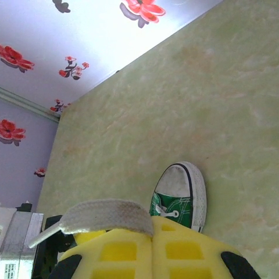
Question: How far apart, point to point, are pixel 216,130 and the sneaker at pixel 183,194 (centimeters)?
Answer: ~11.8 cm.

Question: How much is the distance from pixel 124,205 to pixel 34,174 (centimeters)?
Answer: ~87.1 cm.

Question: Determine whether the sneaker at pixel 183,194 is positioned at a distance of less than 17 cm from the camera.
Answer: No.

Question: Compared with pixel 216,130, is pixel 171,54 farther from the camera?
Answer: Yes.

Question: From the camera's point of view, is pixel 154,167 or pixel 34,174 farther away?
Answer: Pixel 34,174.

